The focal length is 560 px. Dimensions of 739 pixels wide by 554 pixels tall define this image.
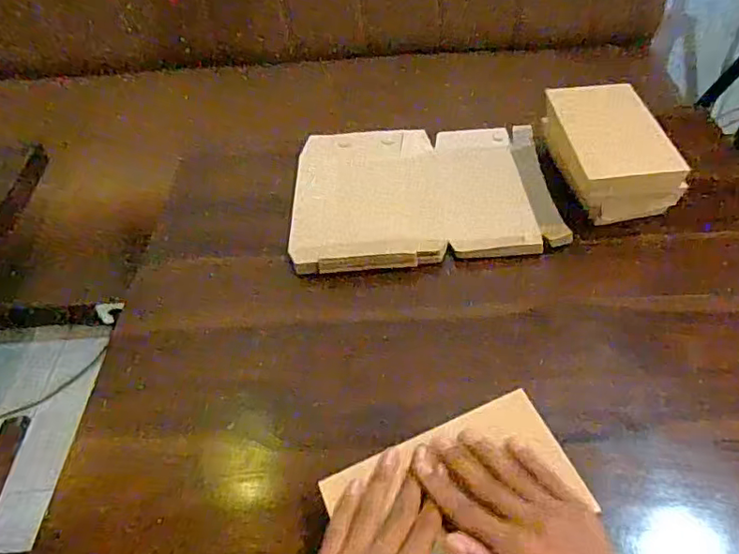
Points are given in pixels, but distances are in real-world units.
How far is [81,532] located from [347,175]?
46.7 cm

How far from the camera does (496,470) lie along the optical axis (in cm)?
43.4

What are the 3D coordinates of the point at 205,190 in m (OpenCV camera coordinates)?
(-0.212, -0.115, 0.758)

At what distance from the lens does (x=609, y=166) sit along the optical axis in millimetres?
610

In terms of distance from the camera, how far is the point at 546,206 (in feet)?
2.18

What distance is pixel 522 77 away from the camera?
79.7cm

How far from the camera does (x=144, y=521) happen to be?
0.53 meters

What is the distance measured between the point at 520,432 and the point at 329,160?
45.5 centimetres

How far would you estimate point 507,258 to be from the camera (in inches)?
25.23

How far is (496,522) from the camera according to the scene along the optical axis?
39.8 cm

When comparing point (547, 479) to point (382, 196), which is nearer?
point (547, 479)

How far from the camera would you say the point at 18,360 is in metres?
0.78

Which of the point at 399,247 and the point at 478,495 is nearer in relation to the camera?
the point at 478,495

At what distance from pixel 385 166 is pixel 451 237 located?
0.534 ft

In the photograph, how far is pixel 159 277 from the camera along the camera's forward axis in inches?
23.51

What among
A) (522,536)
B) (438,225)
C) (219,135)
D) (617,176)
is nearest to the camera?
(522,536)

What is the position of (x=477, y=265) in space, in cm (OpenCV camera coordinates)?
(12.7, -1.4, 64.5)

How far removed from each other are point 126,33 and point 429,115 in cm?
39.7

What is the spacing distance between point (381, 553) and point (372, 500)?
0.04m

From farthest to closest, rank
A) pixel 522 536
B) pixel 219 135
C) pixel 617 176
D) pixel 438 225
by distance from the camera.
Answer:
1. pixel 219 135
2. pixel 438 225
3. pixel 617 176
4. pixel 522 536

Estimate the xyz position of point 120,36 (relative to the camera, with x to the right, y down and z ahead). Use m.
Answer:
(-0.272, -0.266, 0.631)

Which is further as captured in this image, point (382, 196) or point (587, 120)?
point (382, 196)

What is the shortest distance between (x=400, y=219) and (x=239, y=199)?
8.83 inches
